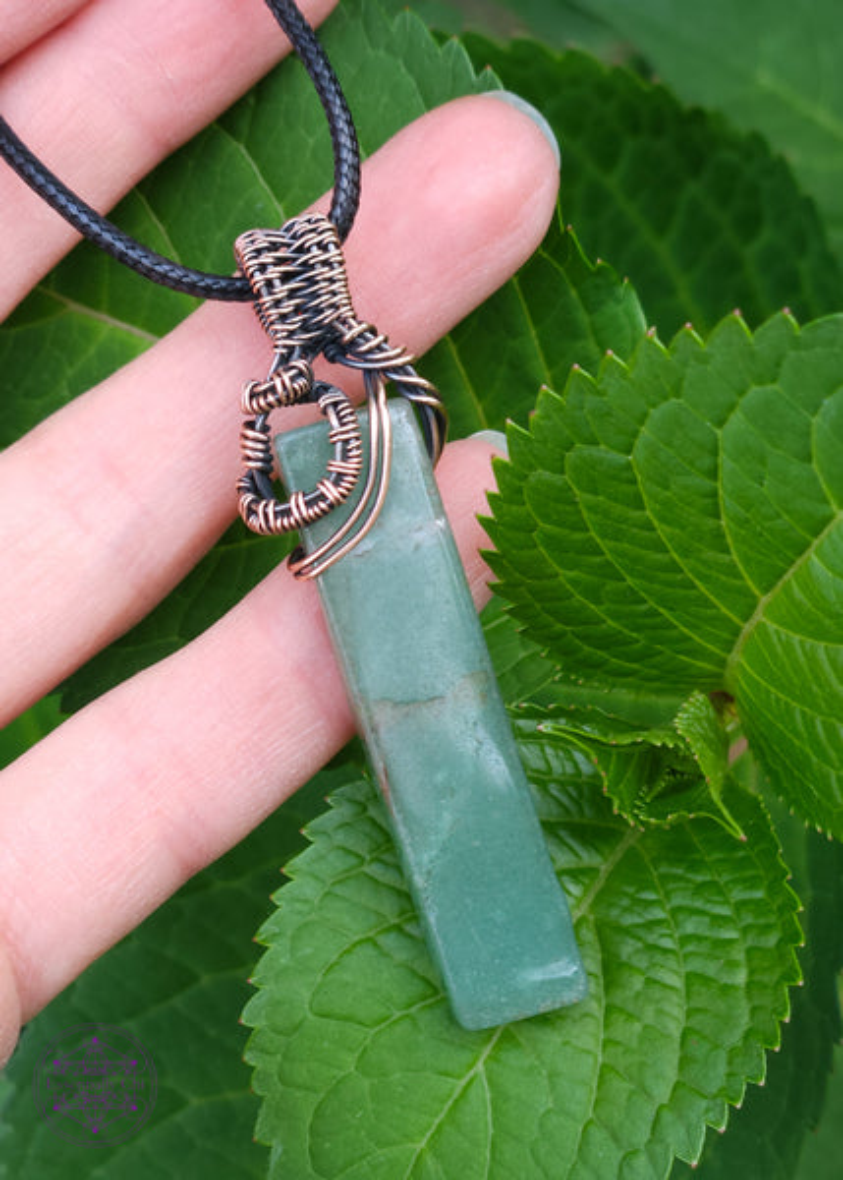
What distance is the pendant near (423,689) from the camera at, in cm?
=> 16.4
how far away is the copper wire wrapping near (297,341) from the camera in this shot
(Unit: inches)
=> 6.5
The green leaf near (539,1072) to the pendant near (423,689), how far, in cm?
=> 3.5
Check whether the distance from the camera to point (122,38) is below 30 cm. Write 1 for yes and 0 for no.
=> 1
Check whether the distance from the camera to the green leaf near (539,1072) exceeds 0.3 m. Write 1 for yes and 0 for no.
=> 0
